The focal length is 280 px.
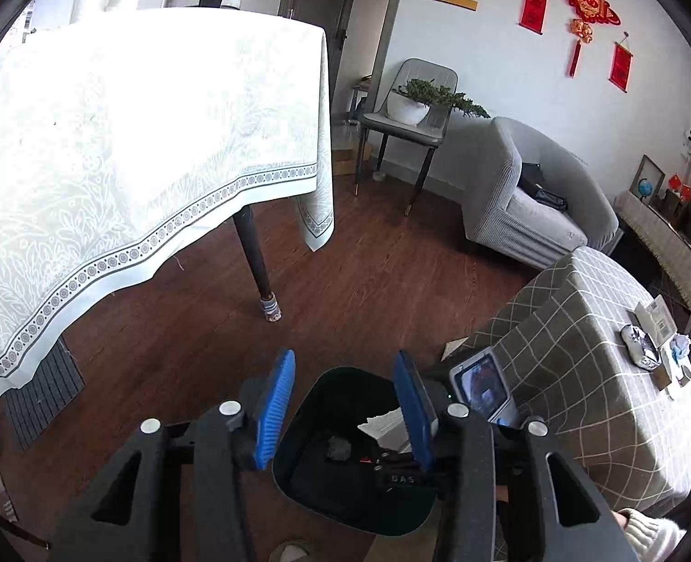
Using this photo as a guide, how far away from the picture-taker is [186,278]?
0.837 metres

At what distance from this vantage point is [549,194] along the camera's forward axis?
1033 millimetres

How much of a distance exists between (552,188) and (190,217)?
1.640 meters

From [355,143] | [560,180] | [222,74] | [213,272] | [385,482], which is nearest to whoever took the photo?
[385,482]

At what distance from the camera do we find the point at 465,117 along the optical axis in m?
1.319

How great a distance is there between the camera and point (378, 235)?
121.0 centimetres

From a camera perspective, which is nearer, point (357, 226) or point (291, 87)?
point (291, 87)

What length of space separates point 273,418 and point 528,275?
1490mm

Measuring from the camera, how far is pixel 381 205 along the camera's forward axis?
143.5 centimetres

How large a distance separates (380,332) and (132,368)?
725 millimetres

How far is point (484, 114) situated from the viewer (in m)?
1.162

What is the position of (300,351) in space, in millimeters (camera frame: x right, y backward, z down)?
(-120, -731, 189)

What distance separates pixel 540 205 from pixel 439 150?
2.497 ft

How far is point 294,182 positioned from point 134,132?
27.4 centimetres

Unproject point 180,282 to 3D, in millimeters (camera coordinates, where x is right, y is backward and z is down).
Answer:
(-545, -819, 4)

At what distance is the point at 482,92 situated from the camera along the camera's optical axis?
3.957 ft

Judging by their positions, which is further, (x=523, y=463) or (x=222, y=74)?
(x=222, y=74)

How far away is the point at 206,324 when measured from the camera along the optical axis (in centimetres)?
72.8

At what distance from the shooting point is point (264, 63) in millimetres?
263

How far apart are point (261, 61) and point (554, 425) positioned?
0.555m

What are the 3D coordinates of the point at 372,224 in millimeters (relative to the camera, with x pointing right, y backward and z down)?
(126, -1266, -258)

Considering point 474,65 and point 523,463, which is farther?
point 474,65

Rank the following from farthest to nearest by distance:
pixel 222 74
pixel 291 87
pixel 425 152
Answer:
1. pixel 425 152
2. pixel 291 87
3. pixel 222 74
